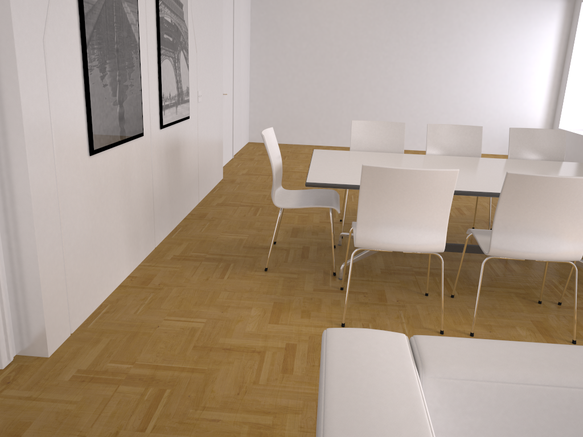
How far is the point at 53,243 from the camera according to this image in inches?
94.3

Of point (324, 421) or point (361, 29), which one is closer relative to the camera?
point (324, 421)

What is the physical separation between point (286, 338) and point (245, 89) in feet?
20.7

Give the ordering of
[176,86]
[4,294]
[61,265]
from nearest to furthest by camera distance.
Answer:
[4,294] → [61,265] → [176,86]

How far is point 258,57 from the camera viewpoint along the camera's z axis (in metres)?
8.61

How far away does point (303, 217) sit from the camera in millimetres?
4744

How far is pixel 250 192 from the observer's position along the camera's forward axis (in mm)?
5596

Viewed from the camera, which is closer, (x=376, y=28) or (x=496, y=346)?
(x=496, y=346)

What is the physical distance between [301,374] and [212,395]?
0.43 metres

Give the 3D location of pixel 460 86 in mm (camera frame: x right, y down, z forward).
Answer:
(2834, -2035, 8474)

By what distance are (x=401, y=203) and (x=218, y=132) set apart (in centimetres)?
363

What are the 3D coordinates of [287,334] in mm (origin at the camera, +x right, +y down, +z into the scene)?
(-20, 678, 2695)

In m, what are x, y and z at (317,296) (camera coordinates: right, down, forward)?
(0.16, 0.55, 3.16)

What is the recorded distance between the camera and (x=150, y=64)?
3.51 metres

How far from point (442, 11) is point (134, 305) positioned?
7263 millimetres

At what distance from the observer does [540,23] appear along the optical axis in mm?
8109

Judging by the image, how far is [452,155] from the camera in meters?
4.41

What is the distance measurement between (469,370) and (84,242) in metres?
2.27

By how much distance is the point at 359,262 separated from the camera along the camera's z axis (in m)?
3.72

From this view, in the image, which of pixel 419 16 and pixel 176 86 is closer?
pixel 176 86

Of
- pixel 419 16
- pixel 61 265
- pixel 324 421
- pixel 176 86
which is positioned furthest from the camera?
pixel 419 16

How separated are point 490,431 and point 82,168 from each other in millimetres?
2317

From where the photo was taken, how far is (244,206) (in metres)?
5.04
